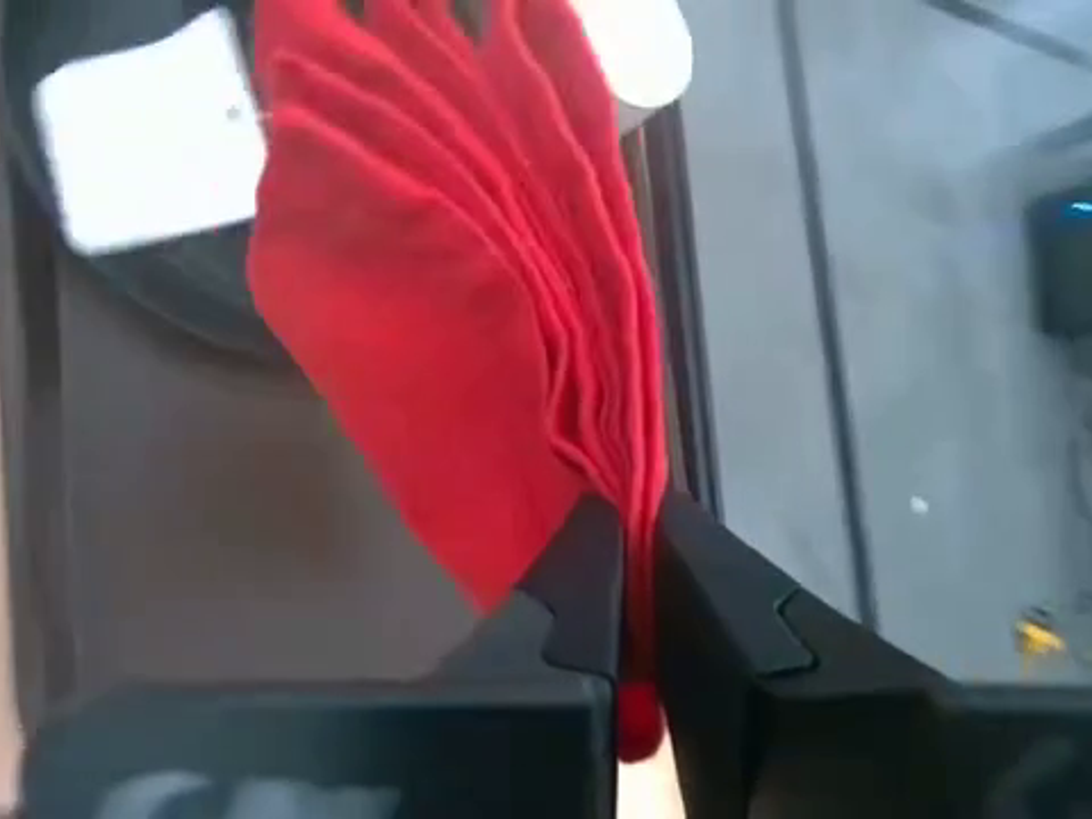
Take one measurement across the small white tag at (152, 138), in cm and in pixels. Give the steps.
Actual size ≈ 9.1 cm
Edge pixels: (131, 50), (175, 234)
Apparent size = √((175 − 131)² + (234 − 50)²) = 189 px
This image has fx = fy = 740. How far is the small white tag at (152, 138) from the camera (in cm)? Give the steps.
Distance = focal length × actual size / apparent size = 740 × 9.1 / 189 = 35.6 cm
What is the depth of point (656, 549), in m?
0.086
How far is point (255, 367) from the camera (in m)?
0.366
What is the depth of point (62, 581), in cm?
31.0
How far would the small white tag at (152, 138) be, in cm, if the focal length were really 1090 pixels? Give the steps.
Distance = focal length × actual size / apparent size = 1090 × 9.1 / 189 = 52.5 cm
